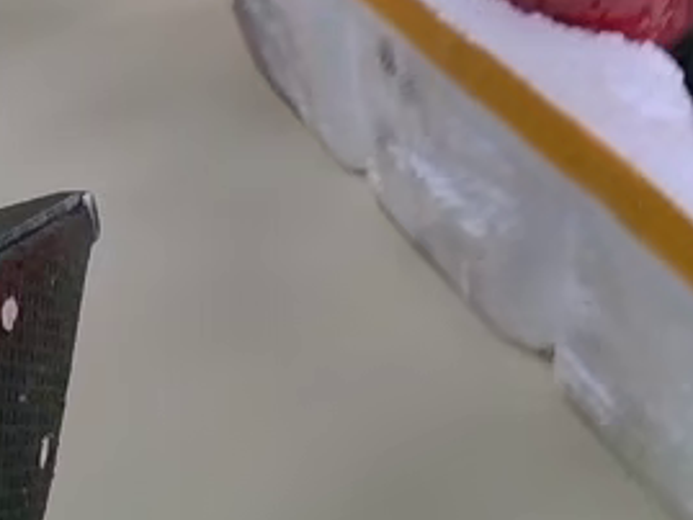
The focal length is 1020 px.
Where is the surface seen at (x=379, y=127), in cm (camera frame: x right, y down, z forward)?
(0.9, -3.5, 26.4)

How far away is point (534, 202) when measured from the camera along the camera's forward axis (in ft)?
0.703

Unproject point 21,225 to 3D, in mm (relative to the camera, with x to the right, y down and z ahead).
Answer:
(-28, -3, 87)

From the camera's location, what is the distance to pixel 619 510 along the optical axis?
0.252 meters

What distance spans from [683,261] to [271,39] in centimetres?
16.2

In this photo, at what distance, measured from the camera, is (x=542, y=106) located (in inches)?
7.44

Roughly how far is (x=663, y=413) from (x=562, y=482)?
0.052 m

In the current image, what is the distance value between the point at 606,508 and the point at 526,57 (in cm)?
11.8

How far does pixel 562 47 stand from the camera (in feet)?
0.643

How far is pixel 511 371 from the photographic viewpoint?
0.905ft

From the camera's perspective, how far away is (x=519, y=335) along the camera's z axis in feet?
0.856

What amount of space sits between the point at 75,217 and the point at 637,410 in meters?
0.157

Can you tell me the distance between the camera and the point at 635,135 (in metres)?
0.180

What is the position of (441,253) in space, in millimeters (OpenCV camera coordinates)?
(25, -2, 270)

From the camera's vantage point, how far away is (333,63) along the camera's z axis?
0.881ft

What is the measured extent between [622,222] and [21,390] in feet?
0.432

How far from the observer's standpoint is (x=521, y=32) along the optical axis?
19.9 centimetres
